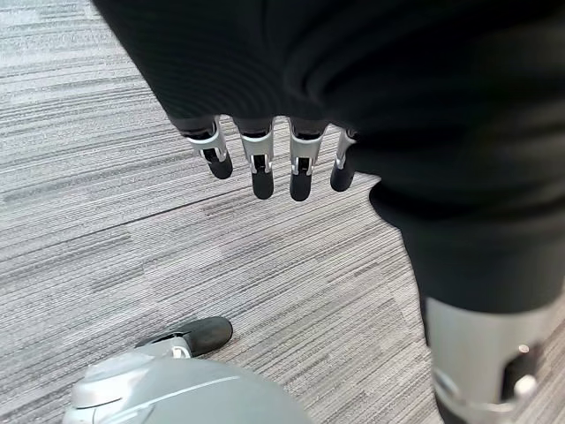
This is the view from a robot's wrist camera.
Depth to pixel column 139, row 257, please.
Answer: around 0.545 m
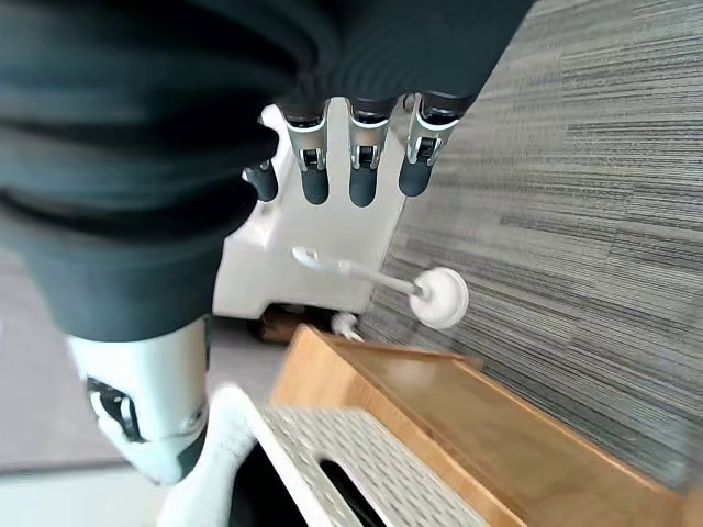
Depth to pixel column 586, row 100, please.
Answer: around 0.663 m
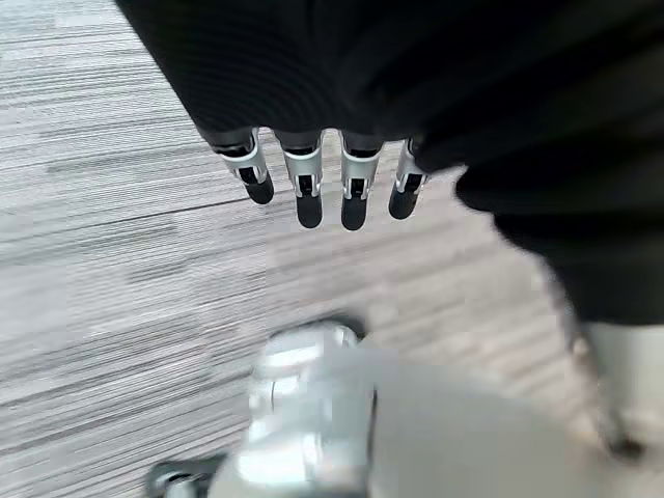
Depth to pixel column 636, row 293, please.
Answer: around 0.085 m
